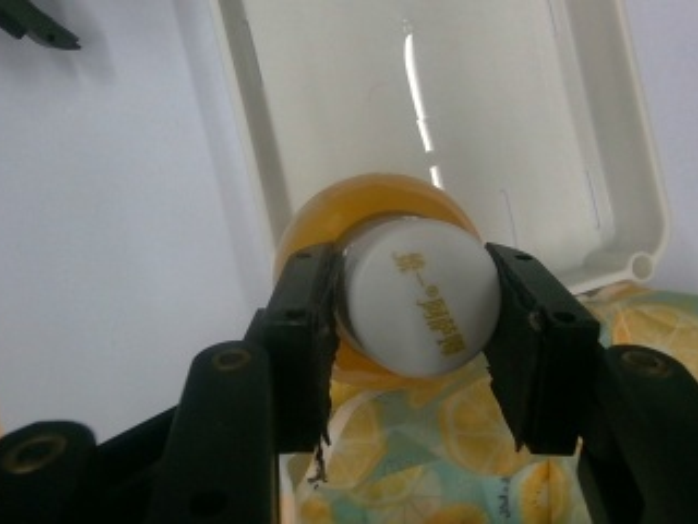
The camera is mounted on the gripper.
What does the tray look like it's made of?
White plastic, by the look of it.
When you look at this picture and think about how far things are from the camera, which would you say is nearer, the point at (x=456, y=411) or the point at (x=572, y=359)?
The point at (x=572, y=359)
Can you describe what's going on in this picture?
A dark two-fingered gripper has its jaws around the white cap of an orange-coloured bottle, seen from above. Behind it is a white tray on a pale surface, and below it is a package printed with lemon or orange slices. Another dark piece pokes into the top left corner.
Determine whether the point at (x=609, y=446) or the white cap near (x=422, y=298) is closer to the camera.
The point at (x=609, y=446)
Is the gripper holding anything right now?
Yes, its jaws are around the white cap of an orange-coloured bottle.
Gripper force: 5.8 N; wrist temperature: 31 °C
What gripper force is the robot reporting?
5.8 N
